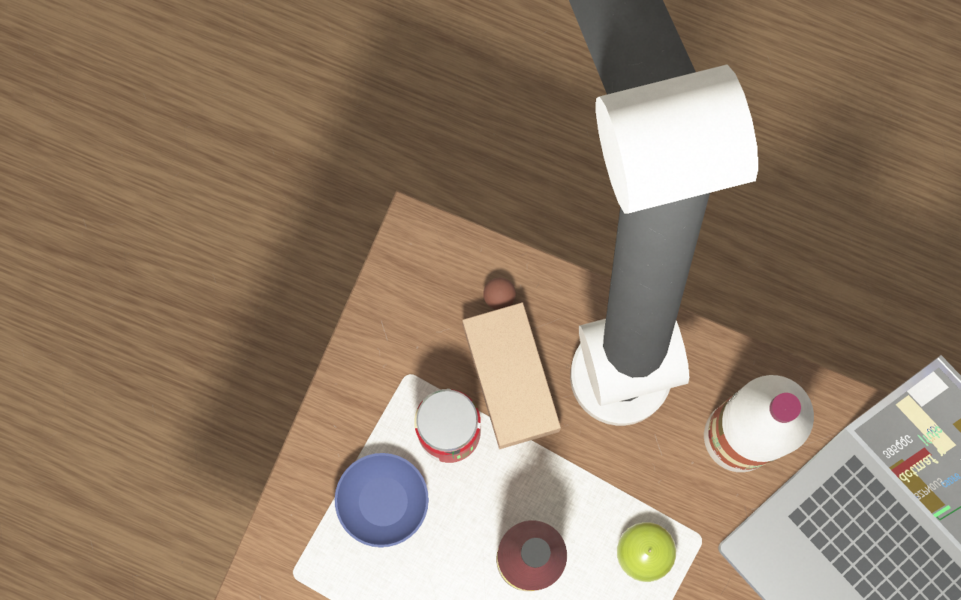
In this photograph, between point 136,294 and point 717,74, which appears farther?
point 136,294

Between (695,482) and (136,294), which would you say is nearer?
(695,482)

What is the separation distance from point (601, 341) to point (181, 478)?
119.7 centimetres

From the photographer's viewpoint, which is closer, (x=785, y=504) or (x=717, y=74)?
(x=717, y=74)

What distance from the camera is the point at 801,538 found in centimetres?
196.6

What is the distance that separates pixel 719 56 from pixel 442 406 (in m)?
1.265

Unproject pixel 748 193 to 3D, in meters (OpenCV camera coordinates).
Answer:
(0.467, -0.185, 2.860)

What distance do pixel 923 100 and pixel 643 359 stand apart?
1.380 metres

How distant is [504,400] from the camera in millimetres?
1957

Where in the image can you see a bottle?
(531, 556)

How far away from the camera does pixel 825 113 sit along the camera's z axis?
288.6 centimetres

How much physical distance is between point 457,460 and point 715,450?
309 millimetres

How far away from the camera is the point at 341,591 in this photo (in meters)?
1.965

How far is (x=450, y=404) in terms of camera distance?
1.869 meters

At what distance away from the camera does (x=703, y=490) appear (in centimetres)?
198.8

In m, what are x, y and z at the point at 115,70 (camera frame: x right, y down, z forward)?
(-0.645, -0.406, 2.901)

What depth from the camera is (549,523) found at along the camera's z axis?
6.494ft

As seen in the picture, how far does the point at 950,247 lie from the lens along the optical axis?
2.842m
